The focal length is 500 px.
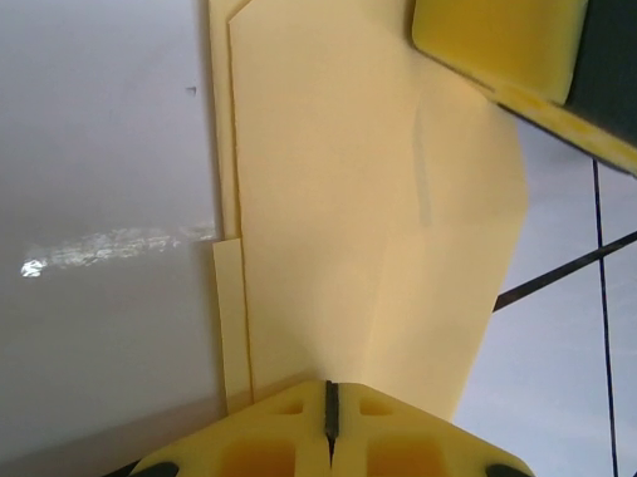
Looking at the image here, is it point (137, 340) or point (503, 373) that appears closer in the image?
point (137, 340)

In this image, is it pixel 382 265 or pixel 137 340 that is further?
pixel 382 265

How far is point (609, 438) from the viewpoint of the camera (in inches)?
7.49

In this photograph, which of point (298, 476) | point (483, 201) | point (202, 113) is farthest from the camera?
point (483, 201)

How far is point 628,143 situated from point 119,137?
3.42 inches

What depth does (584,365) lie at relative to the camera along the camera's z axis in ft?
0.57

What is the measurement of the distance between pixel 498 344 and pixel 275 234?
0.08m

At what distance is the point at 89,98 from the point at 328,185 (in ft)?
0.15

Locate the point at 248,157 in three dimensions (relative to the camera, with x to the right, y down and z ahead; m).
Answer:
(-0.012, -0.014, 0.087)

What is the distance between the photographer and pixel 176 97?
0.259 ft

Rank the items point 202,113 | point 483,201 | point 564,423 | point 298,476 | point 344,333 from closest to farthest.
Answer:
1. point 298,476
2. point 202,113
3. point 344,333
4. point 483,201
5. point 564,423

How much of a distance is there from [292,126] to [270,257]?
0.03 m

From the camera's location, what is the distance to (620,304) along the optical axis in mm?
195

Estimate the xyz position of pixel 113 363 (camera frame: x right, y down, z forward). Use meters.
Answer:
(-0.030, 0.018, 0.074)

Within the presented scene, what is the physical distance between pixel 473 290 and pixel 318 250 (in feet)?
0.18

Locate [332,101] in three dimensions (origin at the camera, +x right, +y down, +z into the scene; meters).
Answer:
(0.003, -0.028, 0.099)

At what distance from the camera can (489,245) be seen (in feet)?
0.45

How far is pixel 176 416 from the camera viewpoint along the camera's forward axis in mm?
80

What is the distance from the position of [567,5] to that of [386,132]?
4.1cm

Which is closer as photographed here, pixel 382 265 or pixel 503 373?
pixel 382 265

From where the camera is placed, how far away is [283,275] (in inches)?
3.63

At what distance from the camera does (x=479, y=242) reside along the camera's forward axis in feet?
0.43

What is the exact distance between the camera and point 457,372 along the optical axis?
0.13 m
